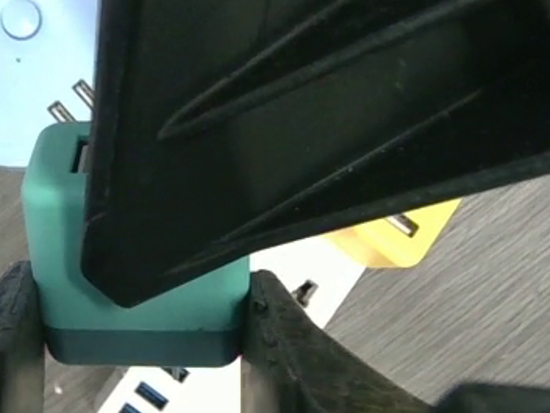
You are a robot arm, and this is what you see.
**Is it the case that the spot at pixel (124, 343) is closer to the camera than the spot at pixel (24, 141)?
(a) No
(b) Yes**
b

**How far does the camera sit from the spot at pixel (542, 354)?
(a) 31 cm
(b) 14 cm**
a

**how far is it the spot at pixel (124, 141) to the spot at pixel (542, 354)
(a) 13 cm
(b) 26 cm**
b

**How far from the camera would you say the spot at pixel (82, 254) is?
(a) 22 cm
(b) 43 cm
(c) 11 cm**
c

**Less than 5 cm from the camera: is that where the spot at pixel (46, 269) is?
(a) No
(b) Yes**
a

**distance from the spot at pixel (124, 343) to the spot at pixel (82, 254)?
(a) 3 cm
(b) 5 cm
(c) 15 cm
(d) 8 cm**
a

